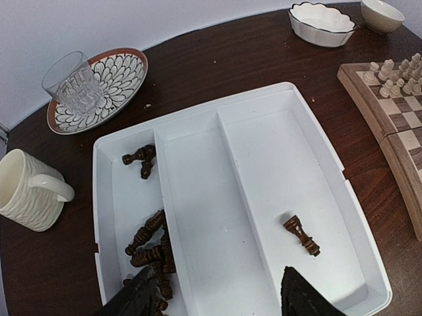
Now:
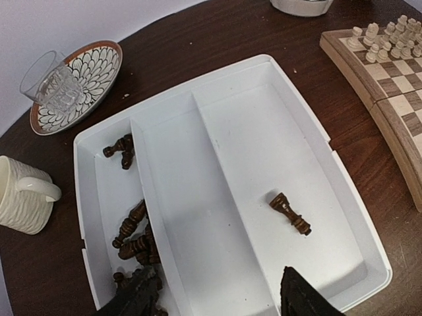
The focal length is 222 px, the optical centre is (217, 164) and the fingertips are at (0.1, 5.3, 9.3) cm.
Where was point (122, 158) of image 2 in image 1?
[142, 167]
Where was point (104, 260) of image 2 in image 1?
[115, 266]
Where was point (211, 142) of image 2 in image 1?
[231, 161]
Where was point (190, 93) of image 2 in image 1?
[215, 112]
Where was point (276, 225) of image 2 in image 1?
[288, 245]
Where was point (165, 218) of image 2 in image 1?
[182, 231]
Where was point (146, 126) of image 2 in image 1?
[168, 139]
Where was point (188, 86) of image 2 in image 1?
[213, 105]
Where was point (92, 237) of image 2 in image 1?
[106, 242]
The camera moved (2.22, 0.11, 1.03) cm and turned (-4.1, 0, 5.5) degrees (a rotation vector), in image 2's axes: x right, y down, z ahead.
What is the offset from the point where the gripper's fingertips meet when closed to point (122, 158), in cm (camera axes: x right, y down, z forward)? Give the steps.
Match in image 1: (142, 167)
Lens distortion: too large to triangulate
Depth by eye ≈ 25.1 cm
Right of the camera ≈ -11.3 cm
Down from the camera ≈ -0.8 cm
From the fingertips = (right, down, depth) − fingertips = (-11.3, -0.8, 25.1) − (0.1, 5.3, 9.3) = (-11.4, -6.1, 15.8) cm
Between the fingers? no
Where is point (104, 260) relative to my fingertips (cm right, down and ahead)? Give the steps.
Match in image 1: (115, 266)
Lens distortion: too large to triangulate
Depth by eye ≈ 20.7 cm
Right of the camera ≈ -12.4 cm
Down from the camera ≈ 10.5 cm
From the fingertips = (right, down, depth) − fingertips = (-12.4, 10.5, 20.7) − (0.1, 5.3, 9.3) = (-12.5, 5.2, 11.4) cm
Between the fingers? no
